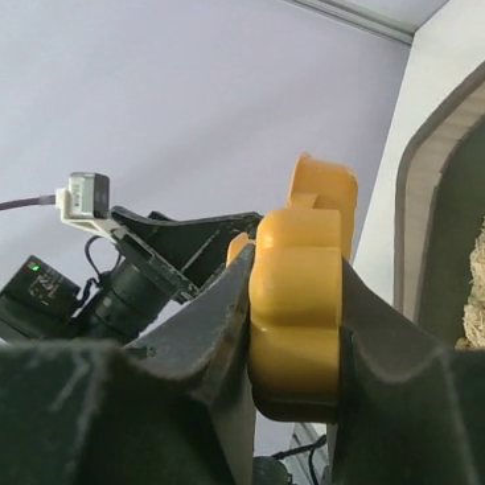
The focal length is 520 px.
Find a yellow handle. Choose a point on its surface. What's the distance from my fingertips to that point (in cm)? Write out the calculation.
Where the fingertips would meet: at (291, 253), depth ≈ 14.9 cm
Yellow handle: at (299, 308), depth ≈ 9.1 cm
Forward = object depth - fingertip depth = 9.1 - 14.9 = -5.8 cm
Right of the fingertips ≈ 0.2 cm
Down from the fingertips ≈ 0.3 cm
Distance = √(forward² + right² + down²) = √((-5.8)² + 0.2² + 0.3²) = 5.8 cm
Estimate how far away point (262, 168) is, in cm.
93.0
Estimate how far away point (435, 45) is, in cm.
81.5
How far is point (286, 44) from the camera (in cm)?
96.1
